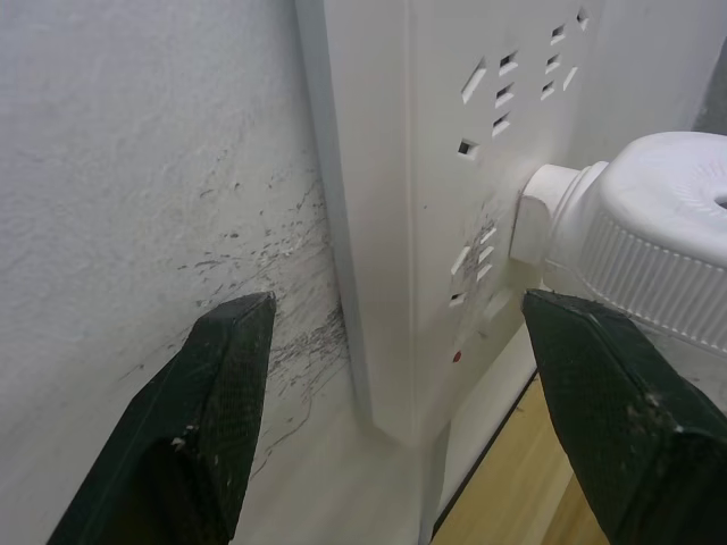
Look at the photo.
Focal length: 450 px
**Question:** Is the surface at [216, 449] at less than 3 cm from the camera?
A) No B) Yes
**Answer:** A

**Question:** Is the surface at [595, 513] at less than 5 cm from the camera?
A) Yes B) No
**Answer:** B

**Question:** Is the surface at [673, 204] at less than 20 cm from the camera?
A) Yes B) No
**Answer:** A

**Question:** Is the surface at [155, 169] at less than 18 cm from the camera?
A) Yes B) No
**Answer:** A

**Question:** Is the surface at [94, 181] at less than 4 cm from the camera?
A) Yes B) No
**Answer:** B

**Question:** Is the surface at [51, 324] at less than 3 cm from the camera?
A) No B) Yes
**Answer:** A

